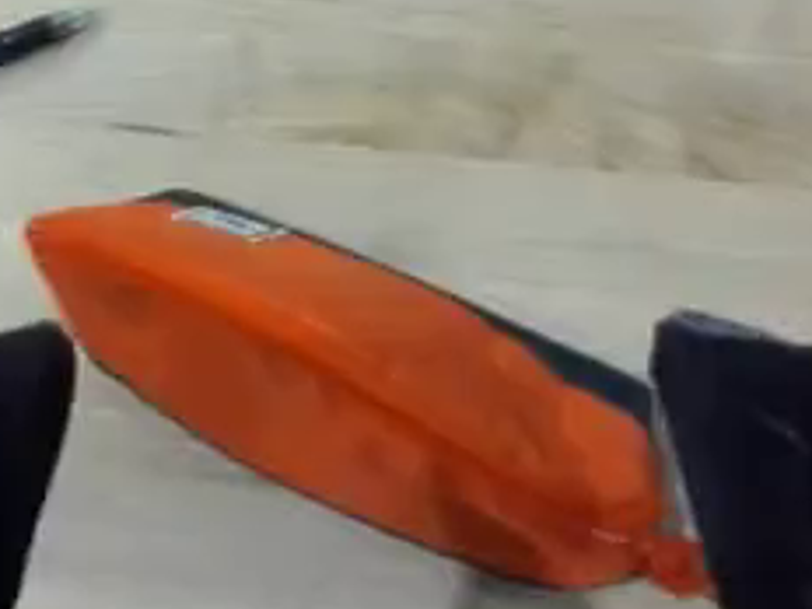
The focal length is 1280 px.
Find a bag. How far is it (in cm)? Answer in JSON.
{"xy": [341, 379], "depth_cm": 38.0}
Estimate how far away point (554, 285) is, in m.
0.47
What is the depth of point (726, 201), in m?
0.46
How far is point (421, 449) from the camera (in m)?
0.38
